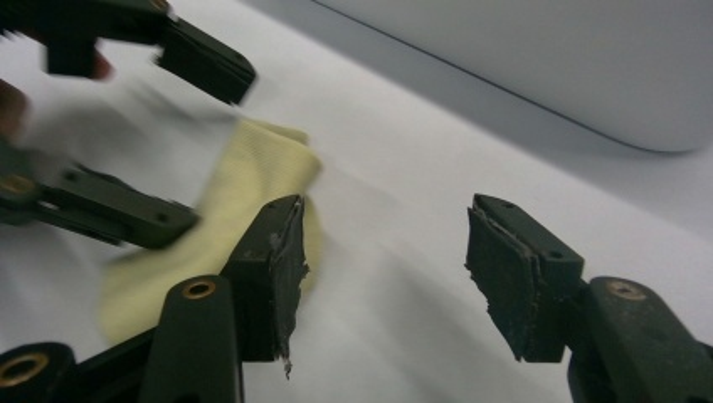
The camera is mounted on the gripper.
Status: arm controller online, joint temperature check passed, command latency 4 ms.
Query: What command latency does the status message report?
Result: The reported command latency is 4 ms.
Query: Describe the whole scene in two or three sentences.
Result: Two dark grippers with jointed fingers are over a white surface, one at the bottom of the view and another at the upper left. A pale yellow piece of fabric lies on the left, partly hidden behind the gripper fingers. A smooth, pale object with a rounded corner sits at the upper right.
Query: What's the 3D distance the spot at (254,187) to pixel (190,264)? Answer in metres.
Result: 0.027
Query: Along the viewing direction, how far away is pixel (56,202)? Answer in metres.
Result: 0.108
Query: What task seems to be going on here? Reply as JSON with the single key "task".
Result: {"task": "handling a piece of yellow fabric with grippers"}
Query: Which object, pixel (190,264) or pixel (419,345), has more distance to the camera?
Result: pixel (419,345)
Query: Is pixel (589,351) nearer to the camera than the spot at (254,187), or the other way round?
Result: pixel (589,351)
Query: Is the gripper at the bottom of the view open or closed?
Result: The gripper is open.
